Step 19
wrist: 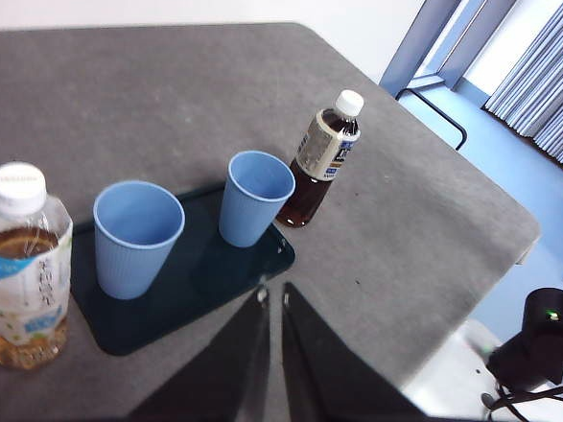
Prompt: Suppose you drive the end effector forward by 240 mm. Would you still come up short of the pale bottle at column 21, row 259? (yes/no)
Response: no

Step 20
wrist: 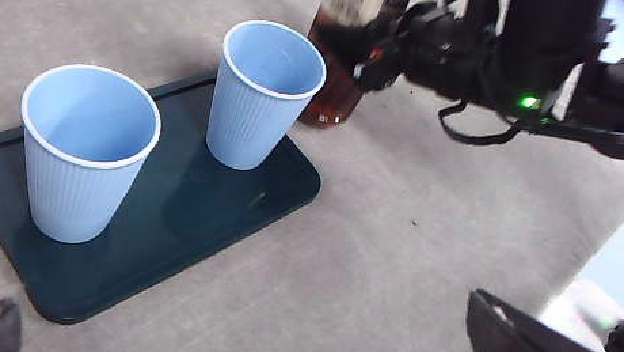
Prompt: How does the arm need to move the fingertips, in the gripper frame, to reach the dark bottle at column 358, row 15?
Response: right 92 mm, up 8 mm, forward 414 mm

